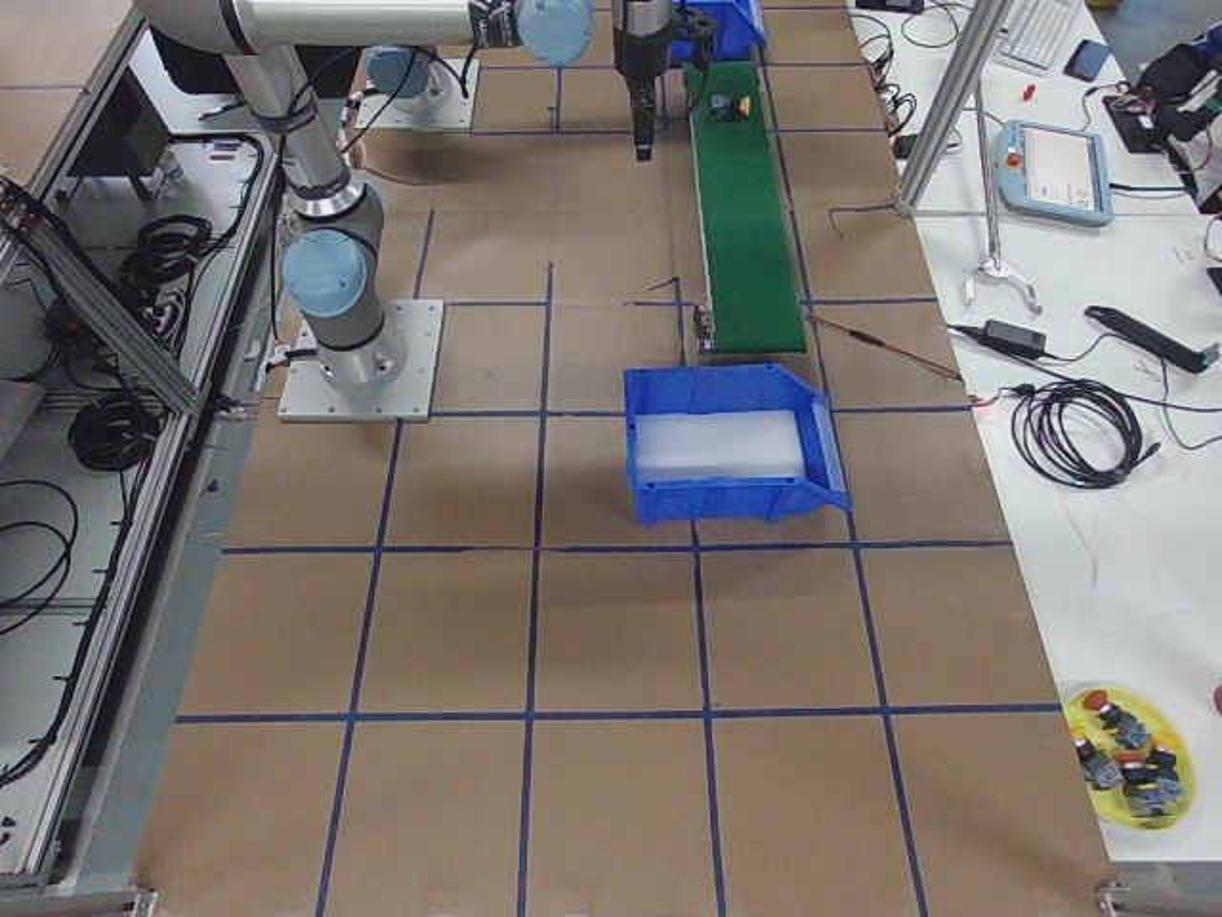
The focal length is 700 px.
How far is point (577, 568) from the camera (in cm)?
104.9
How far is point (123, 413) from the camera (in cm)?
195.0
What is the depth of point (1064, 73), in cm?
178.0
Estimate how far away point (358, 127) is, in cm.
151.3
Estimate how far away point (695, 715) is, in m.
0.94
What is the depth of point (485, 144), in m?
1.52
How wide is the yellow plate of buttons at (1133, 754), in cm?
16.6
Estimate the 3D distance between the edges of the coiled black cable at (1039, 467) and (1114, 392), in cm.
21.9
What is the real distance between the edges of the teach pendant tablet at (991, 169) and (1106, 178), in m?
0.24
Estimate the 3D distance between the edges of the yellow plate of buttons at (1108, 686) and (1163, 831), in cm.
18.2
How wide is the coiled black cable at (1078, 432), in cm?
21.7
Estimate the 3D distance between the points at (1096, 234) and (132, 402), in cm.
240.6
